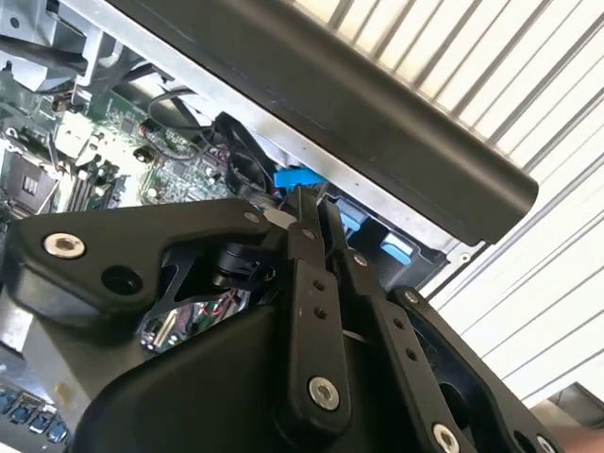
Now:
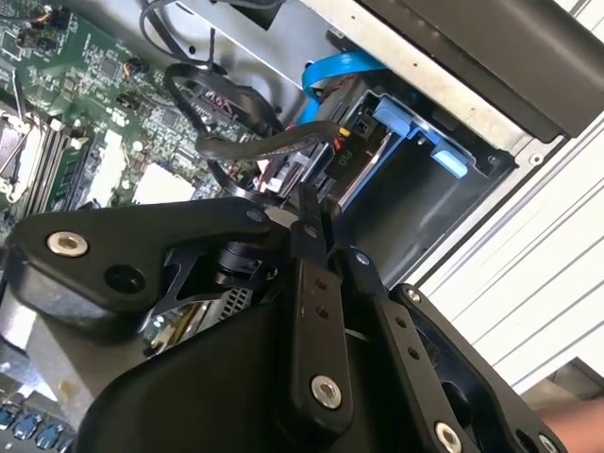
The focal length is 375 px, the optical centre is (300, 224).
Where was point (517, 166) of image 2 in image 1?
[449, 262]
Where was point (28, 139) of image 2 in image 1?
[61, 184]
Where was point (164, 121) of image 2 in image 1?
[175, 171]
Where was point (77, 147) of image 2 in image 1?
[101, 194]
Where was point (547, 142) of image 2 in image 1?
[472, 246]
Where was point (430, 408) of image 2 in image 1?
on the gripper
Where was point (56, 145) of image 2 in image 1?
[82, 192]
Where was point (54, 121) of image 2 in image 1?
[81, 171]
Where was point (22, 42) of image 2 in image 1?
[56, 107]
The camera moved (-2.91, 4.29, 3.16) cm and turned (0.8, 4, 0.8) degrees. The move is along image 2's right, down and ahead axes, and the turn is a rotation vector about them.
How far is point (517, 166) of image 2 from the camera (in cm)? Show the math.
Same point in image 1: (449, 262)
Lens distortion: small
Without the rotation = (449, 262) rotated by (-0.8, -4, -0.8) degrees = (420, 264)
Shift in y = 264 − 166 = 98 px
Pixels from centre = 264 − 224 = 40 px
Depth = (focal length × move down − pixels from centre × move ahead) / shift = (375 × 4.29 − 40 × 3.16) / 98 = (1608.75 − 126.4) / 98 = 1482.35 / 98 = 15.1 cm
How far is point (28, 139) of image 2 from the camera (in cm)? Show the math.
Same point in image 1: (61, 184)
Lens distortion: small
Without the rotation = (61, 184) rotated by (-0.8, -4, -0.8) degrees = (22, 191)
Shift in y = 191 − 139 = 52 px
Pixels from centre = 191 − 224 = -33 px
Depth = (focal length × move down − pixels from centre × move ahead) / shift = (375 × 4.29 − (-33) × 3.16) / 52 = (1608.75 − (-104.28)) / 52 = 1713.03 / 52 = 32.9 cm
